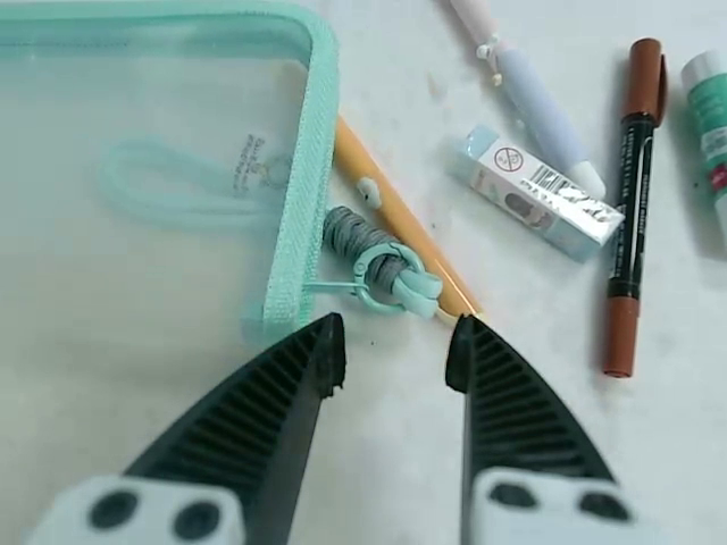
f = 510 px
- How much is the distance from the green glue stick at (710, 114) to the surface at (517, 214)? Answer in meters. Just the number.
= 0.084
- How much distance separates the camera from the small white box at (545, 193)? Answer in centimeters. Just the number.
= 18.0
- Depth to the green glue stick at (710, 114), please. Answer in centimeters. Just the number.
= 19.4
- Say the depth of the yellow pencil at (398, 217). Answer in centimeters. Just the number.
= 18.3
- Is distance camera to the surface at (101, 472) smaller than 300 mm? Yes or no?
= Yes
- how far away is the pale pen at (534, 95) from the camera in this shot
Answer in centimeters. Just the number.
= 20.5
